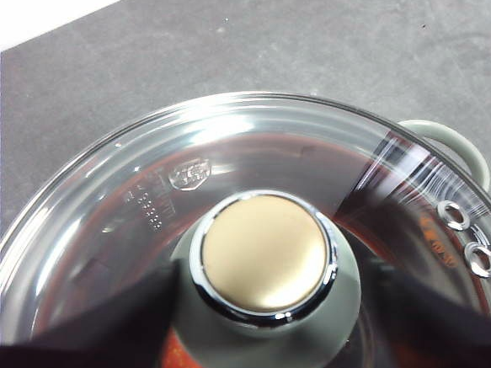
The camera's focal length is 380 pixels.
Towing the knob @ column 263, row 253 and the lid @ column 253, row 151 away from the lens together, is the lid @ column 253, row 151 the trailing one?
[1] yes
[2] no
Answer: 2
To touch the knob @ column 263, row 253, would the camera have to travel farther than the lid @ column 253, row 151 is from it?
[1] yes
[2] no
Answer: 2
